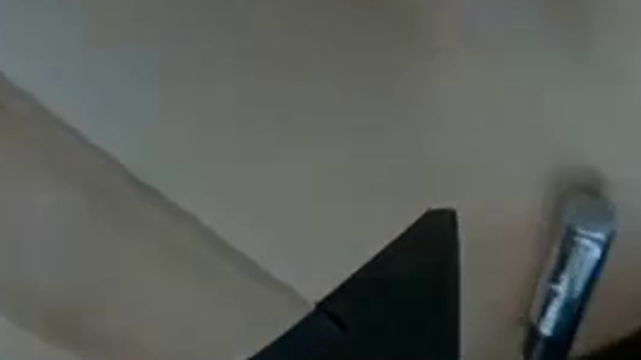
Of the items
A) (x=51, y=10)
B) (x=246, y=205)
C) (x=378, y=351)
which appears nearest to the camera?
(x=378, y=351)

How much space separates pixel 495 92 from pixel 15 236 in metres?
0.087

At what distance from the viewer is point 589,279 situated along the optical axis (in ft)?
0.500

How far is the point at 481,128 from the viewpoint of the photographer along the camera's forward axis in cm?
12.8

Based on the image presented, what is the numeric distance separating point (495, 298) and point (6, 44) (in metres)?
0.100

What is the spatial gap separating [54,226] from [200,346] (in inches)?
1.66

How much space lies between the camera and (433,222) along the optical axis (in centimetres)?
9.7

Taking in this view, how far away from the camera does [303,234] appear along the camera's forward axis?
5.80 inches

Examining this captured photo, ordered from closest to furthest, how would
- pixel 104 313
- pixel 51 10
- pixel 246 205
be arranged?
pixel 51 10, pixel 246 205, pixel 104 313

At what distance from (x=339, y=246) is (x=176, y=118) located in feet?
0.130

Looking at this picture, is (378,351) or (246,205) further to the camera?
(246,205)

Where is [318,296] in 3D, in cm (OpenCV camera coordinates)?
(0.0, 2.3, 16.0)

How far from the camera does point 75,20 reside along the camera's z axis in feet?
0.382

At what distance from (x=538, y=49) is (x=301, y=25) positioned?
0.036 m

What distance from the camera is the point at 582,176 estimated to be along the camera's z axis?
135mm

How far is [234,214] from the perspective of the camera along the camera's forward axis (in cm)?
14.4

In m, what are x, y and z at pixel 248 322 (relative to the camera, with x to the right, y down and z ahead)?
(-0.013, 0.028, 0.166)

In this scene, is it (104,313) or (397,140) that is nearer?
(397,140)

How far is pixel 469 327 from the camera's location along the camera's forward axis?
16.7cm

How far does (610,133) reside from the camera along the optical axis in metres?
0.128

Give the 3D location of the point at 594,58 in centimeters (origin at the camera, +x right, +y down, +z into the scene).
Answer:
(4.3, -1.9, 11.7)

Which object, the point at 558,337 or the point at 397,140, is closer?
the point at 397,140
